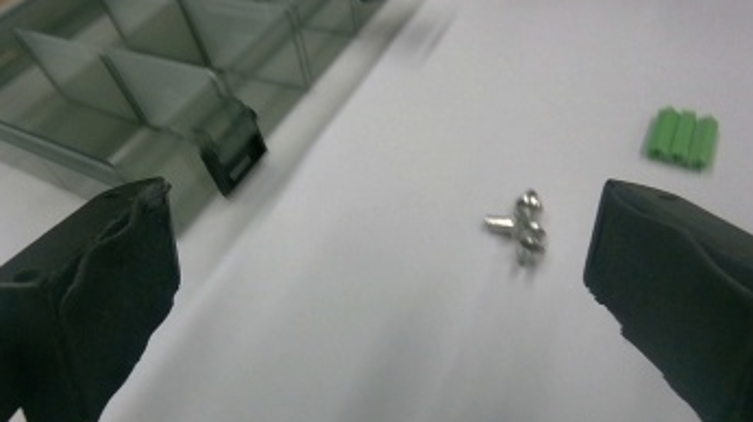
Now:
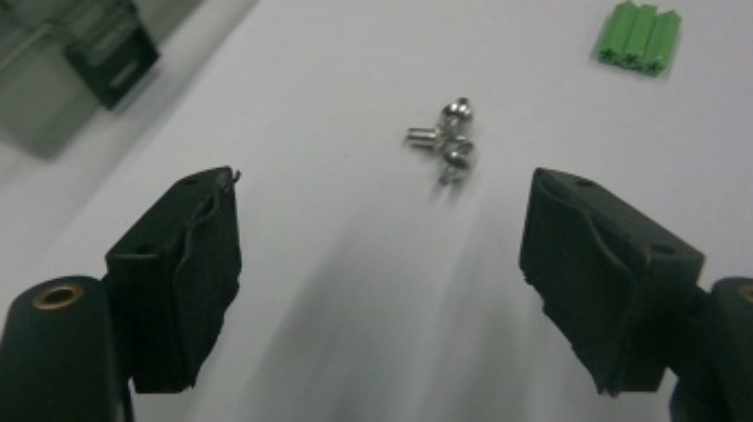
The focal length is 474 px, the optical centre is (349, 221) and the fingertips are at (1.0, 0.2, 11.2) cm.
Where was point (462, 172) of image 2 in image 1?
[537, 255]
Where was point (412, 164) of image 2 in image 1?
[491, 247]
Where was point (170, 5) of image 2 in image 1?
[270, 108]
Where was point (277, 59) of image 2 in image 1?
[364, 155]
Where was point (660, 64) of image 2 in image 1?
[703, 162]
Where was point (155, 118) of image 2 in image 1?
[263, 204]
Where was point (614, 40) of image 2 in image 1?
[661, 140]
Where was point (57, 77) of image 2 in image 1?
[190, 171]
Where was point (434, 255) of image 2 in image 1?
[512, 324]
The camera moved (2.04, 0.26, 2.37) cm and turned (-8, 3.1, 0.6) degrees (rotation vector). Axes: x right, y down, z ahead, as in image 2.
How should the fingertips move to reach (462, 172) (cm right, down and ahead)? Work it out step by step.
Same point in image 1: (537, 255)
Lens distortion: small
Corrected for the turn = (537, 255) rotated by (8, -3.1, -0.6) degrees = (508, 187)
Disparity in x = 508 - 462 = 46 px
Pixels from centre = 508 - 349 = 159 px
Depth = (focal length · move right - pixels from centre · move ahead) / disparity = (474 · 2.04 - 159 · 2.37) / 46 = (966.96 - 376.83) / 46 = 590.13 / 46 = 12.8 cm
Right of the camera = (x - centre x) · depth / focal length = (462 - 349) · 12.8 / 474 = 3.1 cm
Down from the camera = (y - centre y) · depth / focal length = (172 - 221) · 12.8 / 474 = -1.3 cm
Offset = (right, down, depth) - fingertips = (3.1, -1.3, 12.8) - (1.0, 0.2, 11.2) = (2.1, -1.5, 1.6) cm
Would the fingertips close on that exact spot? no
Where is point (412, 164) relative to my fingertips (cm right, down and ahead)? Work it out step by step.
Same point in image 1: (491, 247)
Lens distortion: small
Corrected for the turn = (491, 247) rotated by (8, -3.1, -0.6) degrees = (464, 179)
Disparity in x = 464 - 412 = 52 px
Pixels from centre = 464 - 349 = 115 px
Depth = (focal length · move right - pixels from centre · move ahead) / disparity = (474 · 2.04 - 115 · 2.37) / 52 = (966.96 - 272.55) / 52 = 694.41 / 52 = 13.4 cm
Right of the camera = (x - centre x) · depth / focal length = (412 - 349) · 13.4 / 474 = 1.8 cm
Down from the camera = (y - centre y) · depth / focal length = (164 - 221) · 13.4 / 474 = -1.6 cm
Offset = (right, down, depth) - fingertips = (1.8, -1.6, 13.4) - (1.0, 0.2, 11.2) = (0.8, -1.8, 2.2) cm
Would the fingertips close on that exact spot? no
